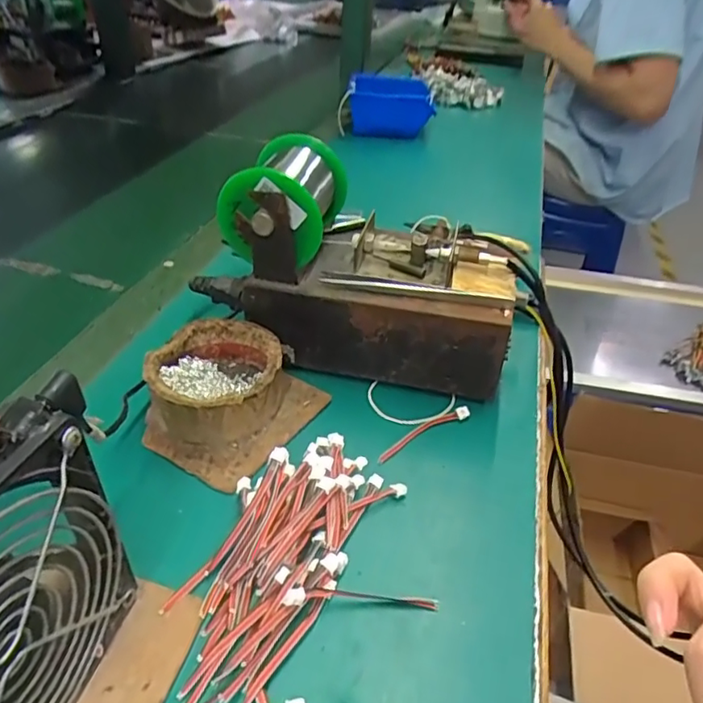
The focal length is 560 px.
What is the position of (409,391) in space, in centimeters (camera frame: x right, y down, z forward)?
(4.2, 2.8, 39.9)

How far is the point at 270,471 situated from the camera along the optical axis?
31.5cm

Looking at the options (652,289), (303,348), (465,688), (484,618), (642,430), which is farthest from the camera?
(652,289)

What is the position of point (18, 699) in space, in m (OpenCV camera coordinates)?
(-0.118, 0.123, 0.199)

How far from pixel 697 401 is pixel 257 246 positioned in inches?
35.85

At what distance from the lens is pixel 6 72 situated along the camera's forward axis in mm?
964

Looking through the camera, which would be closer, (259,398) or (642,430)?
(259,398)

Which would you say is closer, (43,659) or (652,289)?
(43,659)

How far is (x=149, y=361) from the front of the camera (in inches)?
13.80

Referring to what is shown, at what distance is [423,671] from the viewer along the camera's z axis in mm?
253

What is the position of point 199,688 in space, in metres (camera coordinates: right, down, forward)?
(-0.064, 0.143, 0.238)

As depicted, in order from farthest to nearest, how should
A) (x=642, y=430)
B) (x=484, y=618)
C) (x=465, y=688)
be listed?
(x=642, y=430), (x=484, y=618), (x=465, y=688)

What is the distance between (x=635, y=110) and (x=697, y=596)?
142.7 cm

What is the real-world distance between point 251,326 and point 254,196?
0.284 ft

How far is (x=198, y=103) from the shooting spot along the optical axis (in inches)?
45.20

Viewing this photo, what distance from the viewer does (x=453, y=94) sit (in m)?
1.136

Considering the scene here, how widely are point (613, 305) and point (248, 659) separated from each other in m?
1.218

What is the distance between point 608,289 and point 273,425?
1170 mm

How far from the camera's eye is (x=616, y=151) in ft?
4.229

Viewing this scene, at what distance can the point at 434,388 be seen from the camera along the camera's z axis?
0.392m

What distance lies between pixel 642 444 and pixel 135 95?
1.149m

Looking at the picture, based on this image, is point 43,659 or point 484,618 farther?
point 484,618

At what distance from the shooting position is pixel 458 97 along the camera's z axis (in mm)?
1142
